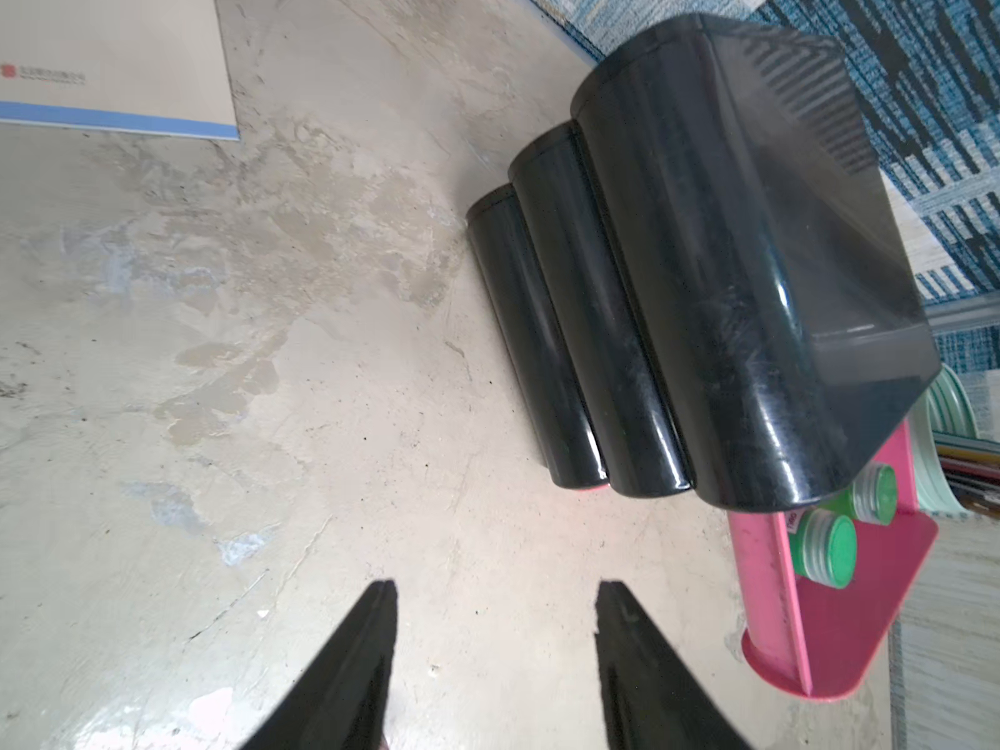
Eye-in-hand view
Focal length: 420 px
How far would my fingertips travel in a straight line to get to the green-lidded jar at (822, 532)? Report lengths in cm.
Estimated at 20.1 cm.
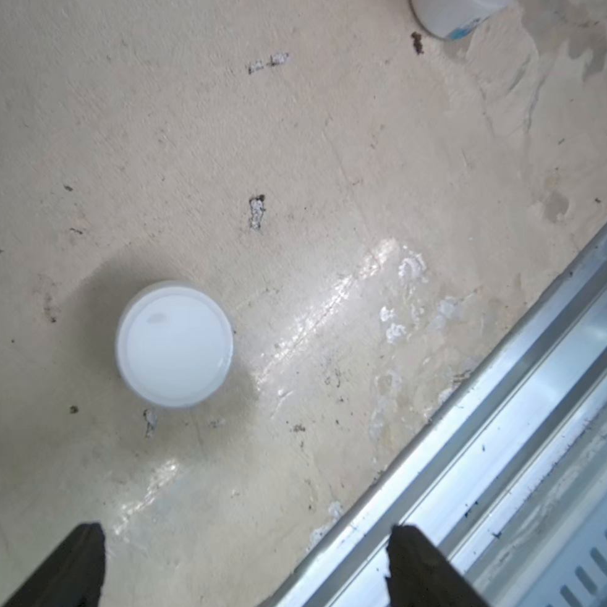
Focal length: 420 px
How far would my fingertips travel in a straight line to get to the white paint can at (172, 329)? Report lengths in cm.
Estimated at 5.3 cm.
